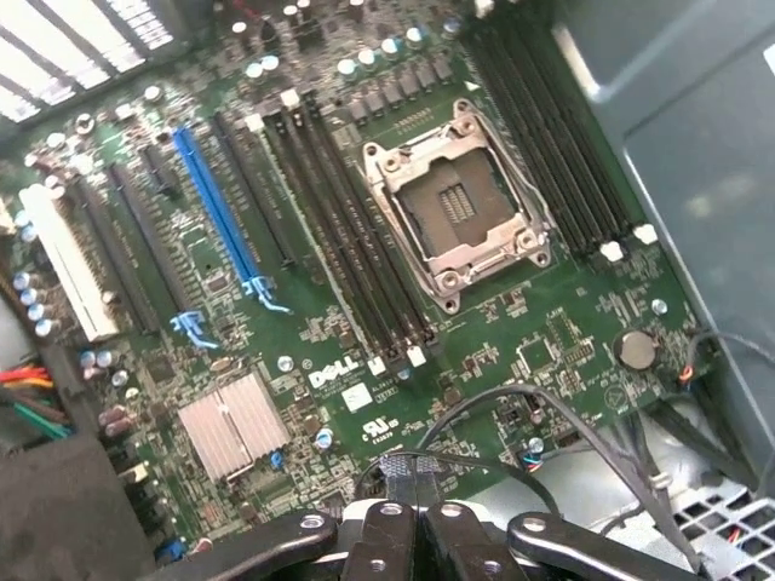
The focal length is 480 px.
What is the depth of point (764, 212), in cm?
19.2
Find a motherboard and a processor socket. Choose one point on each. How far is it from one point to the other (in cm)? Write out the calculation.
Motherboard: at (343, 220), depth ≈ 25.5 cm
Processor socket: at (461, 208), depth ≈ 25.8 cm
Offset in the image plane ≈ 6.4 cm
Depth offset = 25.8 − 25.5 = 0.3 cm
Distance = √(offset in the image plane² + depth offset²) = √(6.4² + 0.3²) = 6.4 cm
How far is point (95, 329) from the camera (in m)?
0.241
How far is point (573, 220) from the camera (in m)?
0.259
